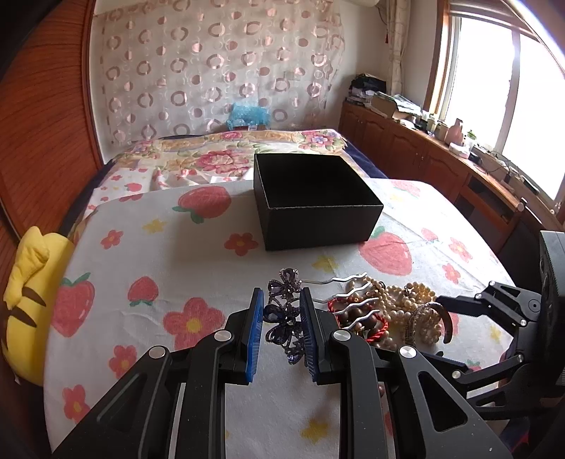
**Give me the range from the camera to the spot @ column 170, row 254. Give it in inches. Answer in a sentence.**
The range from the camera to the spot @ column 170, row 254 is 8.4in.

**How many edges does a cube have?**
Twelve edges

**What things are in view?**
Black box, jewelry, flowered cloth, curtain, window, wooden cabinets, robot arm

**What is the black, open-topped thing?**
It is an empty-looking box or bin.

**Tell me whether pixel column 130, row 94 is closer to the camera than pixel column 225, row 314. Reply YES or NO.**
NO

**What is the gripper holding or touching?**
It appears to be holding a dark, shiny beaded piece of jewelry.

**How far away from the viewer does the spot @ column 284, row 314 sit (inches)? Answer in a sentence.**
The spot @ column 284, row 314 appears at a camera distance of 4.7in.

**Check whether the distance from the camera to pixel column 397, row 228 exceeds 20in. Reply YES or NO.**
NO

